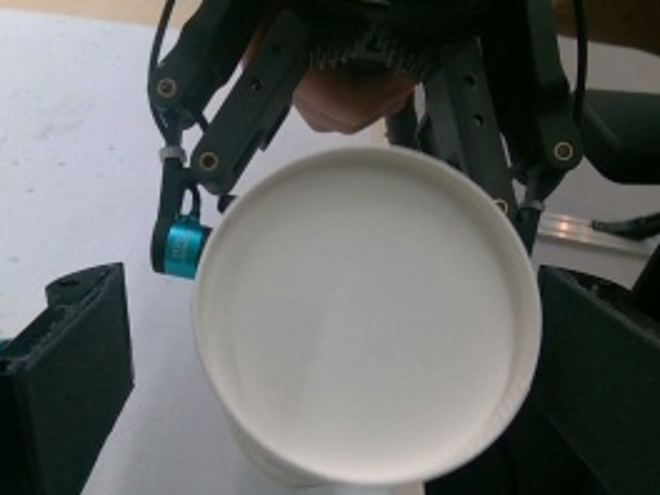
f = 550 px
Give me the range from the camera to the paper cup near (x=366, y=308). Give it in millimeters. Around 81 millimeters
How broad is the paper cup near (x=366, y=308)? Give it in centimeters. Around 5.1 centimeters
